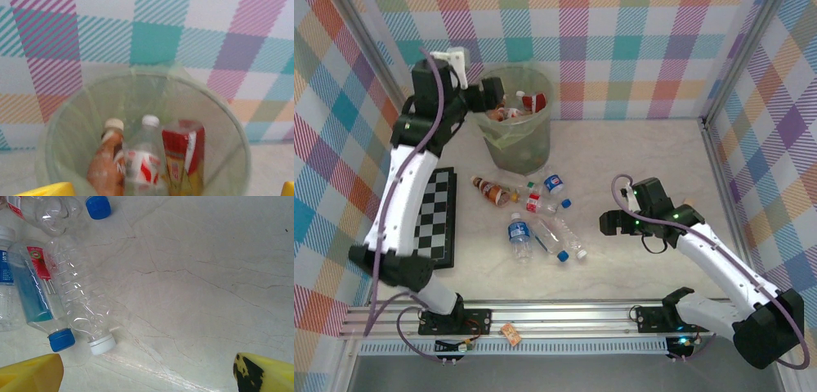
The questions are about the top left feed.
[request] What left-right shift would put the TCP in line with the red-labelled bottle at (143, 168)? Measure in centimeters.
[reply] 5.3cm left
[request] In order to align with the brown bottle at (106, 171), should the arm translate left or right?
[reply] left
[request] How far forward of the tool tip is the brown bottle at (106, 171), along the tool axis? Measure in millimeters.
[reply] around 187mm
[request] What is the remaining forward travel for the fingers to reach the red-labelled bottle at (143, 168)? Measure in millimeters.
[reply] around 223mm
